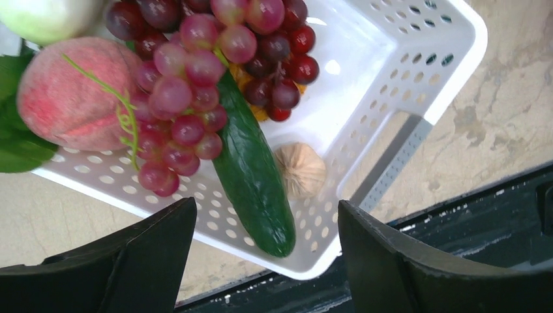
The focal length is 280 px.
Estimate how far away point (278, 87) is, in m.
0.19
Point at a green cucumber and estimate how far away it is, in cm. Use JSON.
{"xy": [251, 175], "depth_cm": 18.4}
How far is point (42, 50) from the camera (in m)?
0.16
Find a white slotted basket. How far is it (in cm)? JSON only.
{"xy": [417, 65], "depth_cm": 20.9}
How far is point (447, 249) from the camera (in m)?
0.33
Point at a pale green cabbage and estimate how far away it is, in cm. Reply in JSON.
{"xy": [45, 16], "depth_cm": 15.8}
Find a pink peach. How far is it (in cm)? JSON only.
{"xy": [68, 94], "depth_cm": 14.8}
